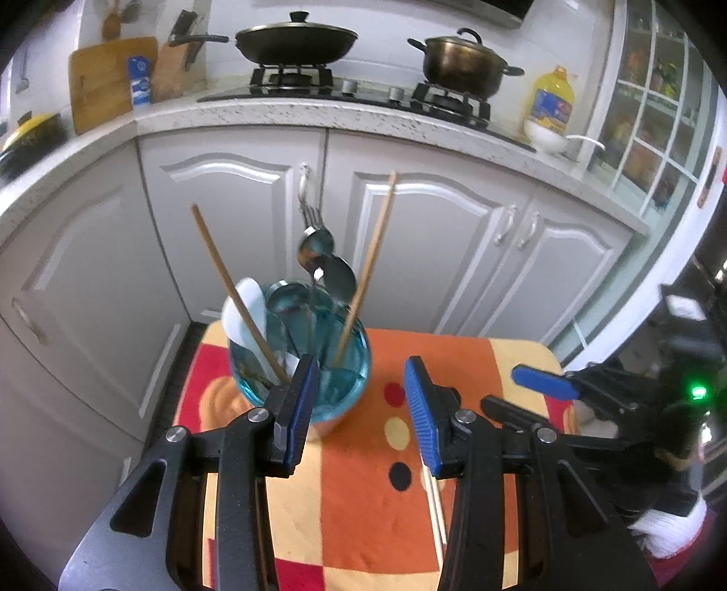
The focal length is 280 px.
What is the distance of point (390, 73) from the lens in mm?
748

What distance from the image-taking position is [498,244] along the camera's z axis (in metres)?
0.598

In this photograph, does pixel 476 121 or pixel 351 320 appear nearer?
pixel 351 320

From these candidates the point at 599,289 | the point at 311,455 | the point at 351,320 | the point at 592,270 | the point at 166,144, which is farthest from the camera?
the point at 599,289

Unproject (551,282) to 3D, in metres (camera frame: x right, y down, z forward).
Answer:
(0.560, -0.042, 0.679)

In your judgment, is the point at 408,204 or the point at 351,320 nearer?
the point at 351,320

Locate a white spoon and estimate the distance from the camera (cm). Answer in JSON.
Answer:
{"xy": [254, 300], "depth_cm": 23.0}

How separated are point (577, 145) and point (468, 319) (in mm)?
893

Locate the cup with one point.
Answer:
(341, 387)

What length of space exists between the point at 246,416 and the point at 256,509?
0.114ft

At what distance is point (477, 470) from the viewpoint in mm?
56

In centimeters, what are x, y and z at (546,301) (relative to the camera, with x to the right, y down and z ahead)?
(58.4, 1.2, 73.3)

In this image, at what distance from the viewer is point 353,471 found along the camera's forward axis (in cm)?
26.5

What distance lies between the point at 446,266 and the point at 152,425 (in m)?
0.956

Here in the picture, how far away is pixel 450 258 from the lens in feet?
2.097

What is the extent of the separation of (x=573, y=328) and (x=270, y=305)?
1092mm

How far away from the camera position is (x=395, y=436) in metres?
0.301

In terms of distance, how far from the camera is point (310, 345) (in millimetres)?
270

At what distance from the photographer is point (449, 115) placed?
506 mm
